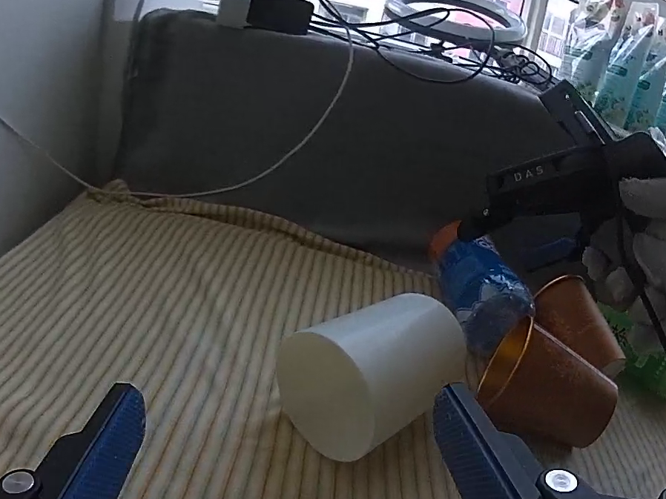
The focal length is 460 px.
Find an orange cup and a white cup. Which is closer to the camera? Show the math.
Orange cup: at (535, 388), depth ≈ 24.3 cm
White cup: at (357, 375), depth ≈ 20.6 cm
Depths: 20.6 < 24.3
Closer: white cup
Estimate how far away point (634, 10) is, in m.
0.46
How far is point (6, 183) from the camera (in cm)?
36.4
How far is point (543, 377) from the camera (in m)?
0.24
